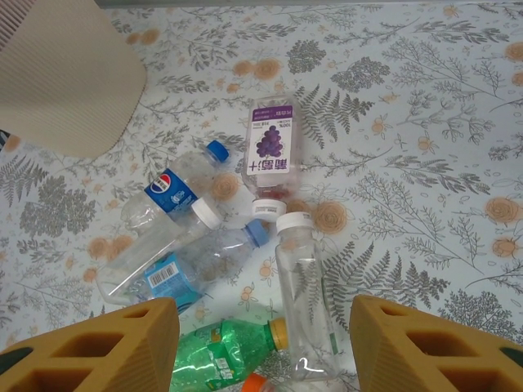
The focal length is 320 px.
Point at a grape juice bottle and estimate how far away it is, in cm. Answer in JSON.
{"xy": [273, 153], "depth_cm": 38.4}
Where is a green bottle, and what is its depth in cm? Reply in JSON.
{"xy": [216, 355], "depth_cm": 30.7}
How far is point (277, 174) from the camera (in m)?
0.371
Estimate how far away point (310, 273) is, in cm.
30.6
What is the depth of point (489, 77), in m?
0.379
